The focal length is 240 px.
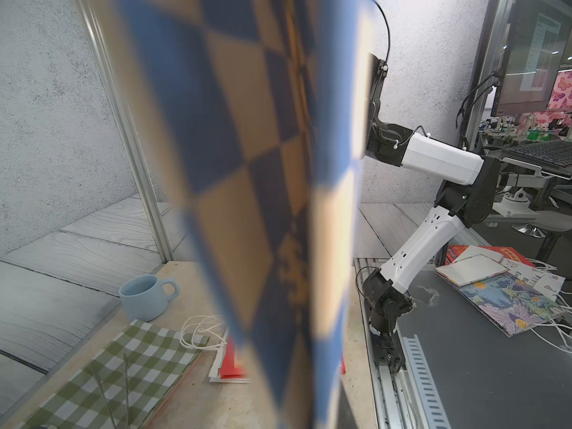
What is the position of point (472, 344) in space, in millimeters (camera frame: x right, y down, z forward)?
(445, 290, 516)

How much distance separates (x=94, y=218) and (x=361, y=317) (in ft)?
2.532

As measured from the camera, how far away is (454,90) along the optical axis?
0.616 m

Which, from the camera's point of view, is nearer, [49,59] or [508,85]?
[508,85]

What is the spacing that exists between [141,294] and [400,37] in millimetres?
885

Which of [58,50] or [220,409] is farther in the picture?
[58,50]

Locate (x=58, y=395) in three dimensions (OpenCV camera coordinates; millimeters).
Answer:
(-421, 316, 474)

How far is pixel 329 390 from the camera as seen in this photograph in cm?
7.2

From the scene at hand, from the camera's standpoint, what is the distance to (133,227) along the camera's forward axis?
819 mm

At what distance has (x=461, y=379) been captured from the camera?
452 millimetres

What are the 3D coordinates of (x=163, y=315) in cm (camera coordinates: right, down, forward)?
(-32.3, 25.4, 66.3)

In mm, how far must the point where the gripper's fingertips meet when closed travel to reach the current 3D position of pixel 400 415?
485

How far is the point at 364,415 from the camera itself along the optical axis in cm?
42.2

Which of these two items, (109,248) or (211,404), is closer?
(211,404)

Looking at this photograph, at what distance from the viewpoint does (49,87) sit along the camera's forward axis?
623 millimetres

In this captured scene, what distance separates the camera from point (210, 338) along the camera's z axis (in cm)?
58.0

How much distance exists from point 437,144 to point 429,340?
0.432 metres

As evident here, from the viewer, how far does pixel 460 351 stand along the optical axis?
505 mm

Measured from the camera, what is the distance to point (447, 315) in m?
0.596

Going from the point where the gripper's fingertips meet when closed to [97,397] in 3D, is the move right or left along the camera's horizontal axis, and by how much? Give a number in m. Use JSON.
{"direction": "left", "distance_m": 0.362}

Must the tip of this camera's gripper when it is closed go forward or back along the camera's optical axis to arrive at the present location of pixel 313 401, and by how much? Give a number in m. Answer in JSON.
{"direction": "back", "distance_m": 0.024}

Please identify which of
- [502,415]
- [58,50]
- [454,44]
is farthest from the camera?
[58,50]

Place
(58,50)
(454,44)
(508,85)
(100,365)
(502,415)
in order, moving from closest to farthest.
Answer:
(502,415), (508,85), (100,365), (454,44), (58,50)

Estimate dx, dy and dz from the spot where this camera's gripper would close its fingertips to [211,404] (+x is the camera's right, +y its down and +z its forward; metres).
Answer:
(-0.149, 0.284, 0.363)

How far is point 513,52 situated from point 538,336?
610 millimetres

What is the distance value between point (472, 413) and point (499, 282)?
1.389ft

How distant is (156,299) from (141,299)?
0.119 feet
